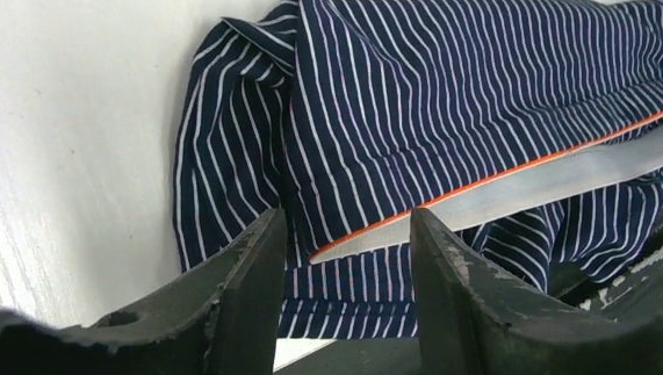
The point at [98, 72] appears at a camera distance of 6.8 in.
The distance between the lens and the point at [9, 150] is 6.4 in.
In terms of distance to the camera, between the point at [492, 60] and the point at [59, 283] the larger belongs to the point at [492, 60].
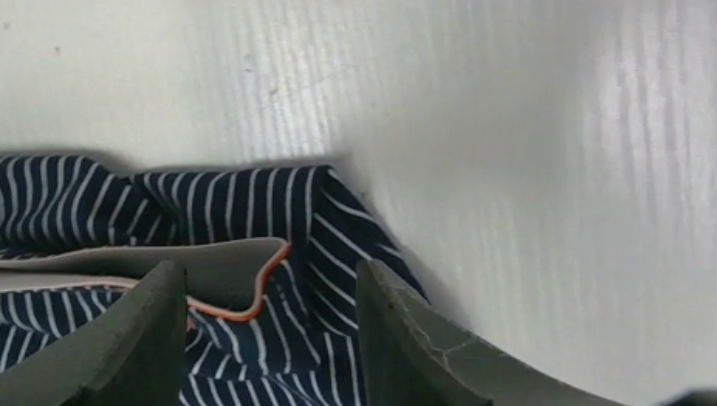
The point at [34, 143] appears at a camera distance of 8.5 in.
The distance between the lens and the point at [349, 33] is 7.0 in.
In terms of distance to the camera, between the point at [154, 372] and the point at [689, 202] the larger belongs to the point at [689, 202].
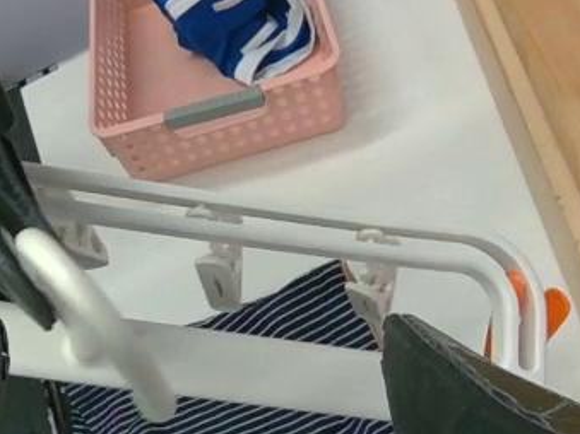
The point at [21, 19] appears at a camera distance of 32.4 in.
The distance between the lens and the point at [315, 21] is 27.4 in.
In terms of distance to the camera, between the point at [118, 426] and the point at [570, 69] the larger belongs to the point at [570, 69].
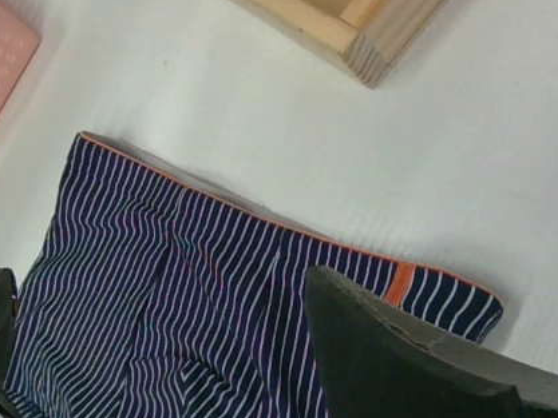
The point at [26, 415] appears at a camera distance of 17.1 in.
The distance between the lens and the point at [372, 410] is 4.2 in.
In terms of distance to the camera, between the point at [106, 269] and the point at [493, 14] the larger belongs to the point at [106, 269].
